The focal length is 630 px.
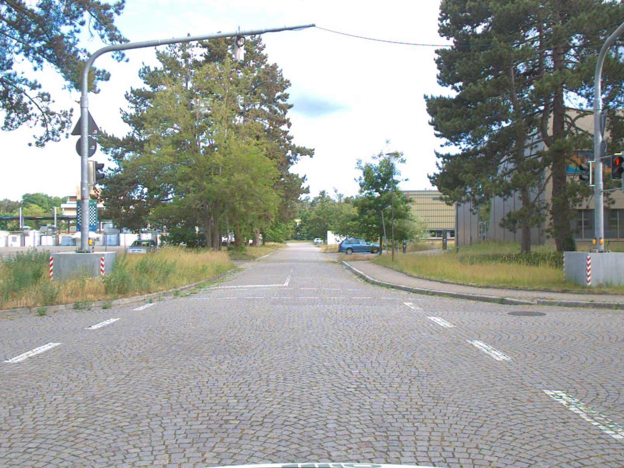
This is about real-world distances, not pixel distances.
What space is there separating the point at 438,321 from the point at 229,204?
3813 centimetres

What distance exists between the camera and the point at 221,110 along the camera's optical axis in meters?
48.2

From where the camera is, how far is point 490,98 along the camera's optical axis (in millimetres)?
30101

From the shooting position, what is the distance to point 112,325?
36.3 ft

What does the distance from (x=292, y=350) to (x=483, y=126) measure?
24.6 metres

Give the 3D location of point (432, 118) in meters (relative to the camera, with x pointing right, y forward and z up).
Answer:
(6.56, 34.49, 6.00)

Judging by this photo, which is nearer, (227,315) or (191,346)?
(191,346)

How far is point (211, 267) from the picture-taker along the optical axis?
28.1 metres

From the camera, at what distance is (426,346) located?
337 inches

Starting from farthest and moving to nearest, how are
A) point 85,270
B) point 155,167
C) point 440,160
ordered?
point 155,167
point 440,160
point 85,270

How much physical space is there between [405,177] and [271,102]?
23875 millimetres

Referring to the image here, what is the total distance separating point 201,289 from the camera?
19.8m

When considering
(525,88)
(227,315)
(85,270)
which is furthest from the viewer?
(525,88)

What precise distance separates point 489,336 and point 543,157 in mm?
21877

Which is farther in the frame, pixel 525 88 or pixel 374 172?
pixel 374 172

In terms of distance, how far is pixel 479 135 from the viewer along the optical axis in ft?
99.9

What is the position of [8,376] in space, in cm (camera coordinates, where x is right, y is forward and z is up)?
(-339, 697, -152)

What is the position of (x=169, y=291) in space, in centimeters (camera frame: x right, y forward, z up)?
(-396, 1735, -152)

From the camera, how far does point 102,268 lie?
16.5m

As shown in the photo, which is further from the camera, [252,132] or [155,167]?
[252,132]

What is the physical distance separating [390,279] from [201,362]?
1547 centimetres

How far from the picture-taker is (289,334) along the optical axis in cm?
966

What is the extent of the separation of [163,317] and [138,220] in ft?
141
